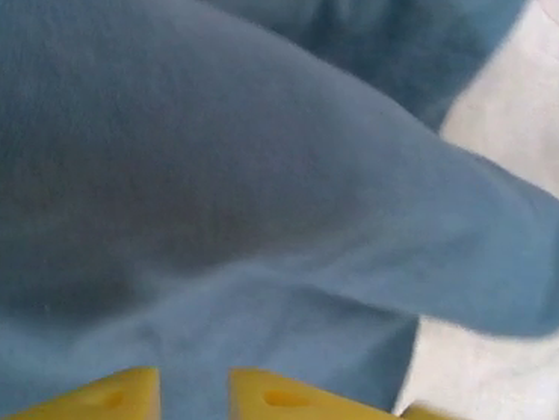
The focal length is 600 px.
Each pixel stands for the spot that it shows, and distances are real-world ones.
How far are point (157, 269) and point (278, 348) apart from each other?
6.2 centimetres

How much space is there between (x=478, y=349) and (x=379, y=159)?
237 millimetres

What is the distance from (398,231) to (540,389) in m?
0.335

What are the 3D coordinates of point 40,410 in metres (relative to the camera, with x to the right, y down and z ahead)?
(-0.030, 0.025, 0.072)

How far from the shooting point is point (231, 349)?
0.456 ft

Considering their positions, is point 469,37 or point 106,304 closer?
point 106,304

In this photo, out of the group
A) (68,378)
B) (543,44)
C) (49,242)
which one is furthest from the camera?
(543,44)

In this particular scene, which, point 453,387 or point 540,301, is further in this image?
point 453,387

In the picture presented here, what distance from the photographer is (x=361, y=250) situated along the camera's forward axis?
106mm

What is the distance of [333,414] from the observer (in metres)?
0.076

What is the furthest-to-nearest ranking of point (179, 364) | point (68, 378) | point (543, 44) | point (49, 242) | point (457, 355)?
point (457, 355) → point (543, 44) → point (179, 364) → point (68, 378) → point (49, 242)

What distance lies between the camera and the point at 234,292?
0.420ft

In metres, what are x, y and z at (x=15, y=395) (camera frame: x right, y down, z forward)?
(-0.047, 0.033, 0.102)

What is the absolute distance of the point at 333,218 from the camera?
0.095m

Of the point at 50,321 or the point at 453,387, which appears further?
the point at 453,387

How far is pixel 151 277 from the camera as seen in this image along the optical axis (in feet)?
0.323

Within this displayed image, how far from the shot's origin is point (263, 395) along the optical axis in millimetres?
81

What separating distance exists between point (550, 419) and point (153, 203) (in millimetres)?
426

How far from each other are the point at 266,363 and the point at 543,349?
264mm

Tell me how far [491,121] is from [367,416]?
0.546 feet

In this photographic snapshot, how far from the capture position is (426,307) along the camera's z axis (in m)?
0.131

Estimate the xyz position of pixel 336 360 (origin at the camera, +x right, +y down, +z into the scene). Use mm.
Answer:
(15, 41, 171)

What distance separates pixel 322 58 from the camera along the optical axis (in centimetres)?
13.1
